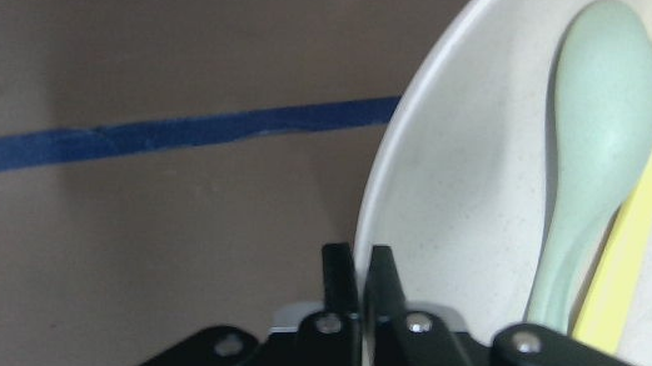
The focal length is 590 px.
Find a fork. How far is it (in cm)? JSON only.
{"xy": [608, 300], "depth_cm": 19.2}
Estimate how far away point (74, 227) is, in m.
0.182
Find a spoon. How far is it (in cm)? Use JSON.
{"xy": [608, 88], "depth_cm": 16.2}
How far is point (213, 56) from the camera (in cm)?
18.5
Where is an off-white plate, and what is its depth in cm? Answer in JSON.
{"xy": [458, 202], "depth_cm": 17.1}
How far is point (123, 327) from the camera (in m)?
0.197
